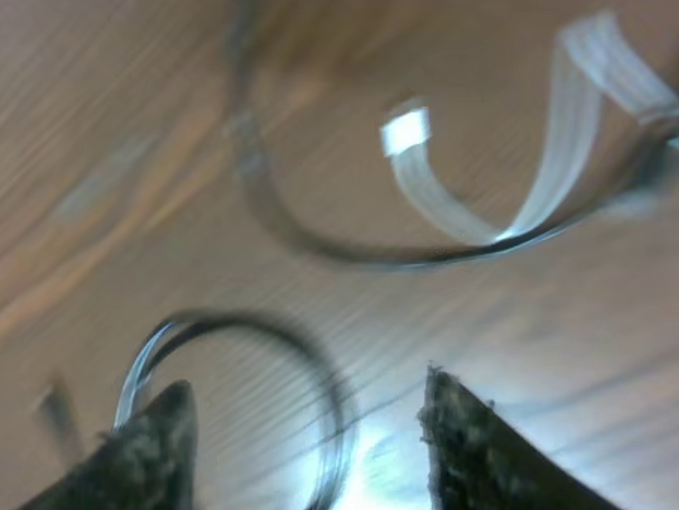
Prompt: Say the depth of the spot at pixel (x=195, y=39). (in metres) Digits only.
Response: 0.276

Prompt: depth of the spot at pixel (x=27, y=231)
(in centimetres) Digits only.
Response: 29.4

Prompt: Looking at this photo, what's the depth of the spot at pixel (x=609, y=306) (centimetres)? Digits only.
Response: 26.4

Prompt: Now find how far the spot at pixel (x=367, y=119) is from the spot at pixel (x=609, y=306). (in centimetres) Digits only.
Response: 16.1

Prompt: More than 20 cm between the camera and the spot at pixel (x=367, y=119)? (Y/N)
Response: Y

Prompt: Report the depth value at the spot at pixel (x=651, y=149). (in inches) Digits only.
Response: 10.1

